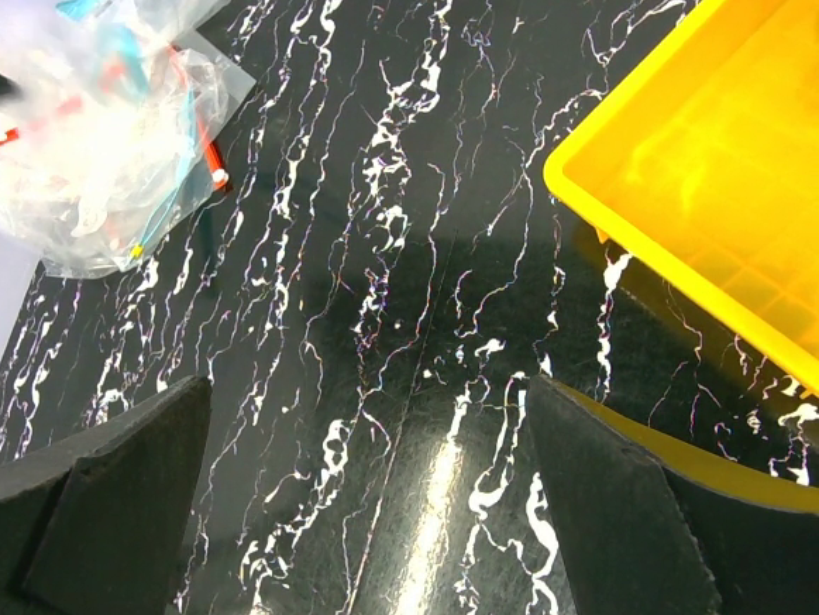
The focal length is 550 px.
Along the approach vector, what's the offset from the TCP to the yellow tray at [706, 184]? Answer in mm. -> About 223 mm
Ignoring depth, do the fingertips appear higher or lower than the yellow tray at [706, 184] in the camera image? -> Lower
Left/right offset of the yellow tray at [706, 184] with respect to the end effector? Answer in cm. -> Right by 23 cm
